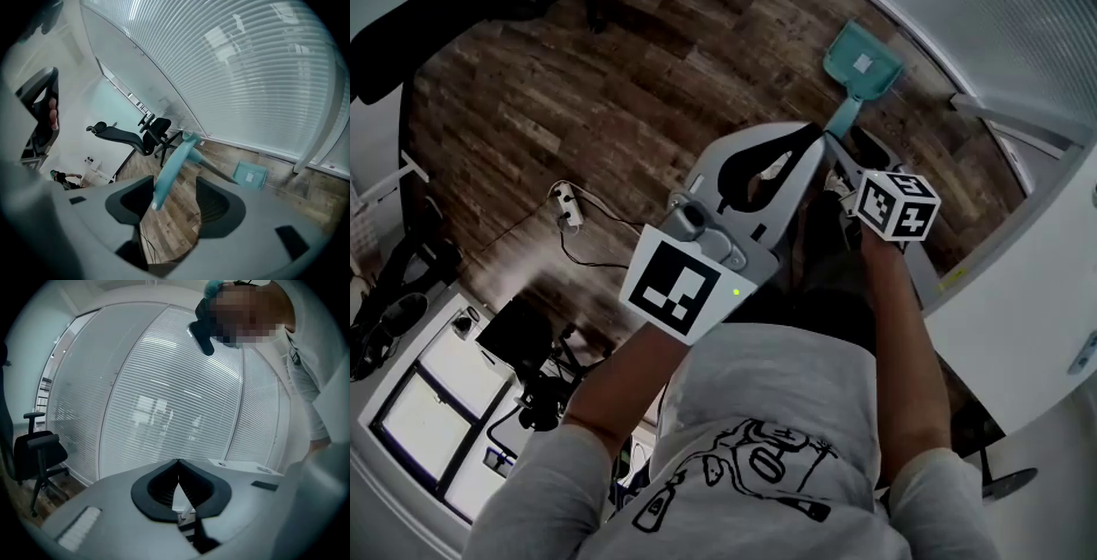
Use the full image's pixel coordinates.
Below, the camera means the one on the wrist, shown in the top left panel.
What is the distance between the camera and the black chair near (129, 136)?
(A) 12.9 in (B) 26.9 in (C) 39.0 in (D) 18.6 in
C
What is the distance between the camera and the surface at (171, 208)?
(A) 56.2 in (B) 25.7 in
B
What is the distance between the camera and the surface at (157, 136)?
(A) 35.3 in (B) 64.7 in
A
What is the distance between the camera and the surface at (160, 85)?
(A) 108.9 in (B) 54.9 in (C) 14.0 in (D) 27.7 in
D
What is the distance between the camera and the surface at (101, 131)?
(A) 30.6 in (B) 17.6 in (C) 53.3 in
A
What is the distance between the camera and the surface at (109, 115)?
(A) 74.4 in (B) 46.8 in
A
